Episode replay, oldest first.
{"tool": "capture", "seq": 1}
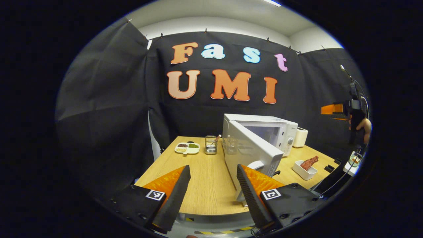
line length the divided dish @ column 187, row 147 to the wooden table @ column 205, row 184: 14.2 inches
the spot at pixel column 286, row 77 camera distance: 36.3 inches
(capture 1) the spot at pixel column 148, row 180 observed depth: 11.7 inches
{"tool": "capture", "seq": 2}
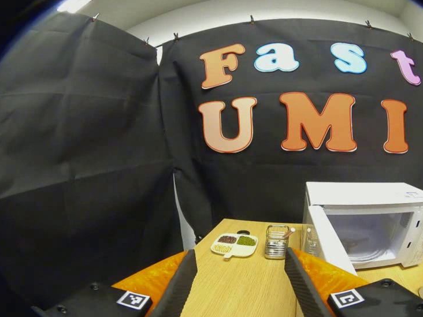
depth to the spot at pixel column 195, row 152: 42.5 inches
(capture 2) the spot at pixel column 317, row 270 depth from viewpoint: 3.4 inches
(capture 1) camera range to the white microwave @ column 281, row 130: 19.4 inches
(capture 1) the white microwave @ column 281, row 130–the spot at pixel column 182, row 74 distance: 37.5 inches
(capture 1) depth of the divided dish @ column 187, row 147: 26.1 inches
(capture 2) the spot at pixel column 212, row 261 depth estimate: 20.0 inches
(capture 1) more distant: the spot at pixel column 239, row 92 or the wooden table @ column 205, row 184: the spot at pixel column 239, row 92
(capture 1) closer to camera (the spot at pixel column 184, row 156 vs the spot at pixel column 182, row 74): the spot at pixel column 184, row 156
